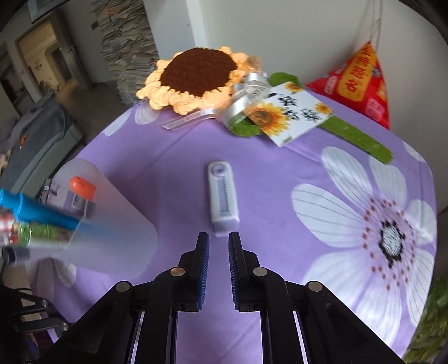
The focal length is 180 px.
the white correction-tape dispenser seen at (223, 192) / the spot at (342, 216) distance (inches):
4.9
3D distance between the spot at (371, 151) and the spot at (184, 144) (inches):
10.2
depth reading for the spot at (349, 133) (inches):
7.7
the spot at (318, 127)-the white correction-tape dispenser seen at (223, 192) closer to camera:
white correction-tape dispenser seen at (223, 192)
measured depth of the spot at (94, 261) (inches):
3.5
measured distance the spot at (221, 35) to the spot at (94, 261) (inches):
26.5
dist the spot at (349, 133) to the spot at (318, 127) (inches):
1.9
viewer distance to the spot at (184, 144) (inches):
9.1
